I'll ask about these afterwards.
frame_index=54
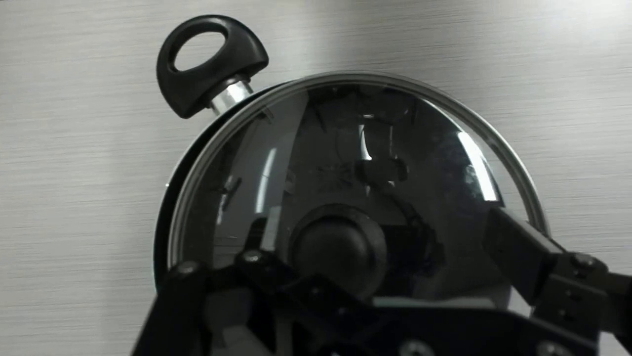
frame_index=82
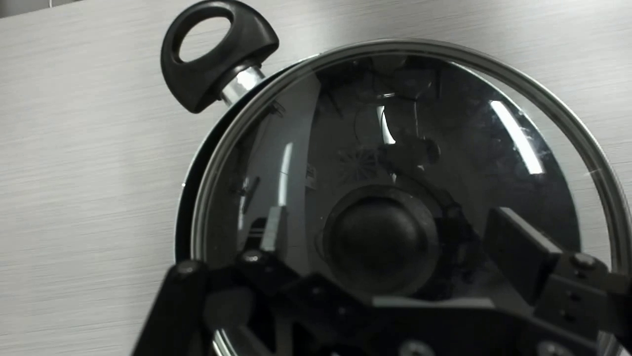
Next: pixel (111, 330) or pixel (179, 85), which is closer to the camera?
Pixel (179, 85)
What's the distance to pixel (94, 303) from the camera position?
Approx. 0.35 m
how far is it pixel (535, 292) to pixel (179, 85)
Approx. 0.23 m
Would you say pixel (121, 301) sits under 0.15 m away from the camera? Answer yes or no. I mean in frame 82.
No
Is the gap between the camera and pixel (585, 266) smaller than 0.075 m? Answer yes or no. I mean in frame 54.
No
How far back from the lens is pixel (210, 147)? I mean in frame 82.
Approx. 0.24 m
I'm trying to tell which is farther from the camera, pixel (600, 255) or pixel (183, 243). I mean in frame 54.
Pixel (600, 255)
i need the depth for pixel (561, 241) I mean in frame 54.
Approx. 0.34 m
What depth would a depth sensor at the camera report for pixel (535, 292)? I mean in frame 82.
Approx. 0.13 m
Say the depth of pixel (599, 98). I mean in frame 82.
Approx. 0.32 m
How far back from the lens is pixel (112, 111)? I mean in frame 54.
Approx. 0.39 m
